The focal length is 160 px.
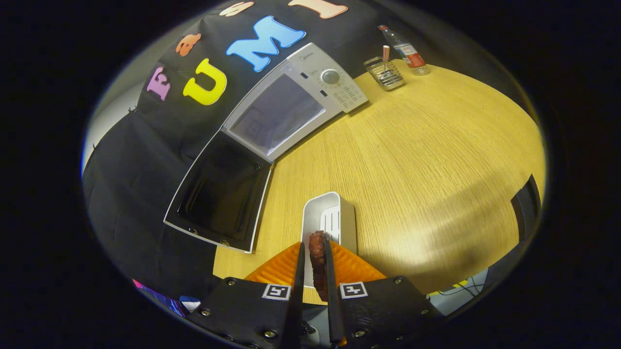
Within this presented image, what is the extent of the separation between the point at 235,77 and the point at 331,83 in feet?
2.118

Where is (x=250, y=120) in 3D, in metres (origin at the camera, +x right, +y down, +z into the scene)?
(-0.187, -0.202, 0.406)

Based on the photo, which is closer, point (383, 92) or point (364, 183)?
point (364, 183)

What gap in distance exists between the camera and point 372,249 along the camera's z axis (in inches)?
7.83

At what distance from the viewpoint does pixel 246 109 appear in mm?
358

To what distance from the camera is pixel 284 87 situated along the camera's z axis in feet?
1.016

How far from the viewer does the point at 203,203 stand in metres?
0.294

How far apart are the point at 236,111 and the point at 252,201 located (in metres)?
0.293

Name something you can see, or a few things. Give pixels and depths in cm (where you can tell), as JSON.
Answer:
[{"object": "white tray", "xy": [347, 214]}, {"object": "desk", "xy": [427, 159], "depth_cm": 20.6}, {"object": "dark red food", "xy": [318, 257]}]

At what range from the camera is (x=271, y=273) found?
0.289 feet

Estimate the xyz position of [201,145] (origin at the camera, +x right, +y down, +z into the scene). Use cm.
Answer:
(-78.7, -28.1, 87.5)

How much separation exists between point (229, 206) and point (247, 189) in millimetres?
83

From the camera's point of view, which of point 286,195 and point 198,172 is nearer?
point 198,172

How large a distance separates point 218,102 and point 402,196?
992 millimetres

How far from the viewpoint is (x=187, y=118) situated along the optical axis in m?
0.702

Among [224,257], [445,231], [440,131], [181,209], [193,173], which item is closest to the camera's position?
[445,231]

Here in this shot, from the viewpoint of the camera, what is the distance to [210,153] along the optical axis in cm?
35.4

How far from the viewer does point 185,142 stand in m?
0.824
